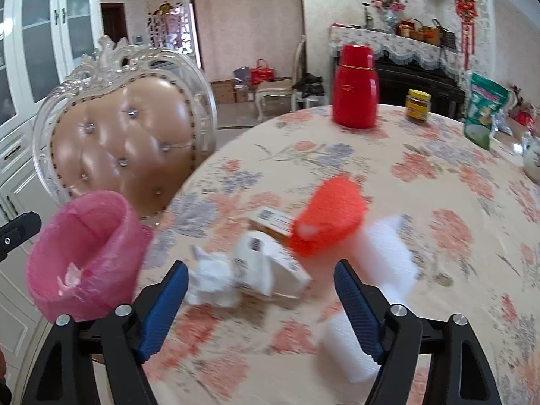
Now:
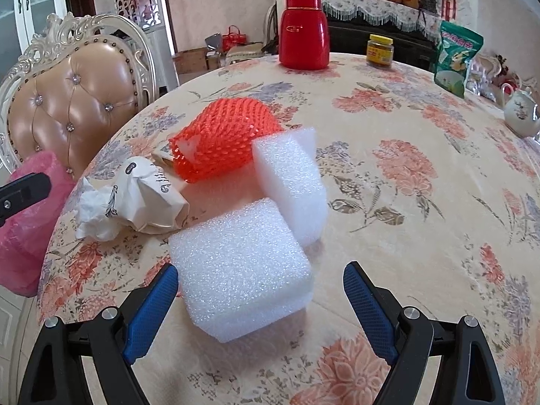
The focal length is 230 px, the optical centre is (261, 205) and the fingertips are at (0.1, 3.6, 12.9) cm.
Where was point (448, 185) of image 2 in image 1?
[481, 249]
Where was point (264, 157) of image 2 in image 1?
[371, 241]
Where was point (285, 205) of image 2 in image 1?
[385, 279]
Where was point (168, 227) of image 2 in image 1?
[292, 297]
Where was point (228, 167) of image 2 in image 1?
[332, 243]
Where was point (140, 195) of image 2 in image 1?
[271, 272]
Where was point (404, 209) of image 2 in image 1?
[453, 273]
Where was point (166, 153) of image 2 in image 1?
[265, 221]
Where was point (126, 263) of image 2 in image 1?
[250, 328]
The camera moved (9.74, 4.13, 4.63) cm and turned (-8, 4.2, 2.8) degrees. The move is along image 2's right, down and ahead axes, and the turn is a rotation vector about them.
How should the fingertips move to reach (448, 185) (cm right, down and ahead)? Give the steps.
Same point in image 1: (481, 249)
Lens distortion: too large to triangulate
Estimated depth ≈ 21.2 cm
Right of the camera ≈ 23.0 cm
Down from the camera ≈ -2.5 cm
Offset = (right, down, depth) − fingertips = (23.0, -2.5, 21.2) − (0.1, 3.6, 12.9) = (22.9, -6.1, 8.3) cm
Would the fingertips close on that exact spot? no
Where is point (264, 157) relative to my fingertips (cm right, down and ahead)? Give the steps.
Same point in image 1: (371, 241)
Lens distortion: too large to triangulate
Estimated depth ≈ 17.6 cm
Right of the camera = (x − centre x) × depth / focal length = (264 − 261) × 17.6 / 230 = 0.2 cm
Down from the camera = (y − centre y) × depth / focal length = (157 − 205) × 17.6 / 230 = -3.7 cm
Offset = (right, down, depth) − fingertips = (0.2, -3.7, 17.6) − (0.1, 3.6, 12.9) = (0.1, -7.3, 4.7) cm
Would the fingertips close on that exact spot? no
